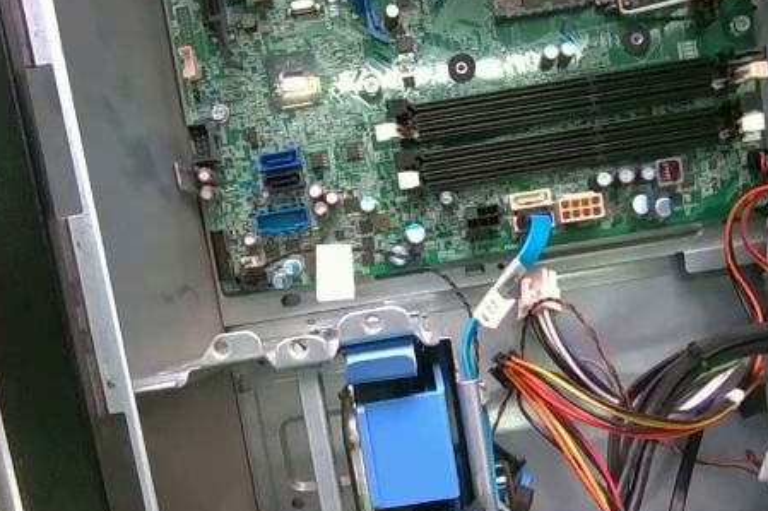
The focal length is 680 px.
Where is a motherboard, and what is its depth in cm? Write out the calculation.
Pixel: (395, 96)
Edges: (185, 117), (755, 46)
Apparent span = √((755 - 185)² + (117 - 46)²) = 574 px
Physical span ≈ 25.4 cm
Depth = focal length · physical span / apparent span = 680 · 25.4 / 574 = 30.1 cm
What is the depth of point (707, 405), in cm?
27.1
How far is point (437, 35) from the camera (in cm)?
29.7
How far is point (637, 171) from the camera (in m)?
0.297
